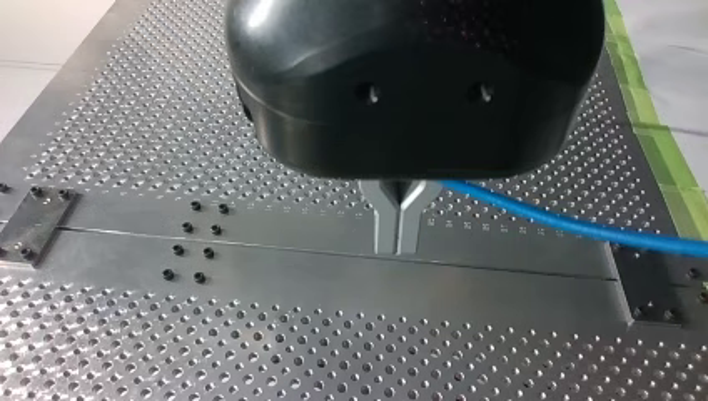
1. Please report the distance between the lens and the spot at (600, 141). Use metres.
0.662 m or so.
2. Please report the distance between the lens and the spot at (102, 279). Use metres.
0.487 m or so.
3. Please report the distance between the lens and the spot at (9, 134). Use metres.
0.609 m or so.
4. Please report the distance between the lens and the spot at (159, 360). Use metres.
0.438 m or so.
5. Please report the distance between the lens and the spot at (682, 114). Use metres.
0.713 m or so.
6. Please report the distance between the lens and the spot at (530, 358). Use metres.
0.458 m or so.
